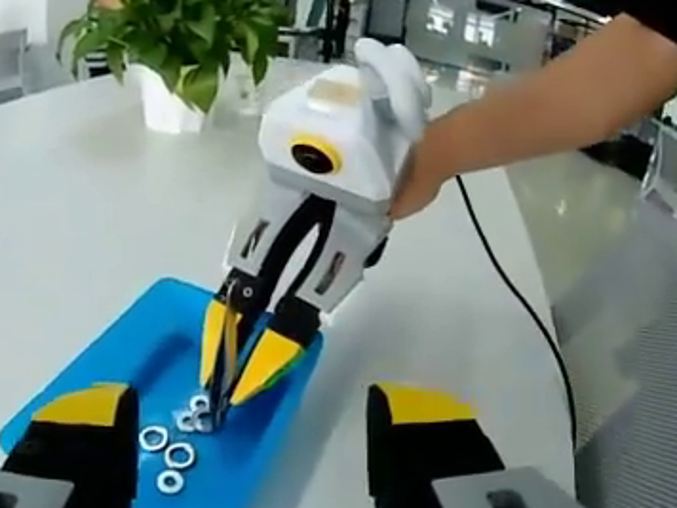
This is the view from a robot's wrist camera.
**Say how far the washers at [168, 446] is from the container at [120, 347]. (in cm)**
7.0

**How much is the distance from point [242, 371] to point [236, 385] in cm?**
1.1

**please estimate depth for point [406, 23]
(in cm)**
535.0

